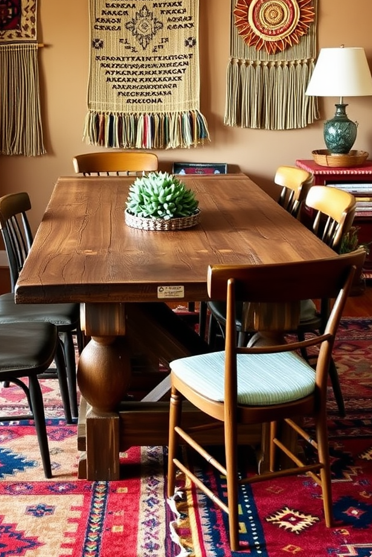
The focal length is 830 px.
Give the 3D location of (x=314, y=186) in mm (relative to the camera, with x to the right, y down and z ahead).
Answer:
(537, -385, 3504)

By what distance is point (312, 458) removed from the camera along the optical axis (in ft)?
9.42

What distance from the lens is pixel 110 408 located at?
2.69 meters

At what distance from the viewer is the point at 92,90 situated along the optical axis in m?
5.35

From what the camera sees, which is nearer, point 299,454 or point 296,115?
point 299,454

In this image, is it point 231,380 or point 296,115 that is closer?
point 231,380

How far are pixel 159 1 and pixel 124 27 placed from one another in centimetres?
28

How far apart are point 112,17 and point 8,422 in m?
3.03

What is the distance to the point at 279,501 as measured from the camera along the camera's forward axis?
8.56 feet

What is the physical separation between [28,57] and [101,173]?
36.8 inches

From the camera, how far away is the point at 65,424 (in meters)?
3.19

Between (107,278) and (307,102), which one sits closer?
(107,278)

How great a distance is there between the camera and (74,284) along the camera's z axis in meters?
2.34

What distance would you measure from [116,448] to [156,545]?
1.40 ft

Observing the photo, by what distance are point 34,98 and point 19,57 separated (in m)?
0.28

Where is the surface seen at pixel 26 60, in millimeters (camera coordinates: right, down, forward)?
(-1028, -1408, 5285)

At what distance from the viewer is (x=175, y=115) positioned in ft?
17.7

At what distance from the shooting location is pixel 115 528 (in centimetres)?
244

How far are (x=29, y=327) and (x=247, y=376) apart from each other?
896mm

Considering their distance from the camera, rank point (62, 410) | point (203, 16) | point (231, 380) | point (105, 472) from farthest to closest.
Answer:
1. point (203, 16)
2. point (62, 410)
3. point (105, 472)
4. point (231, 380)

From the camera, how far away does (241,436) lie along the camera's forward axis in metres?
2.78

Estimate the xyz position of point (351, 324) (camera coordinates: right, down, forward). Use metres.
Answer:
(0.86, 0.24, 4.39)

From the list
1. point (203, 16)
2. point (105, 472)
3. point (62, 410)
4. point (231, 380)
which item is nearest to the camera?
point (231, 380)
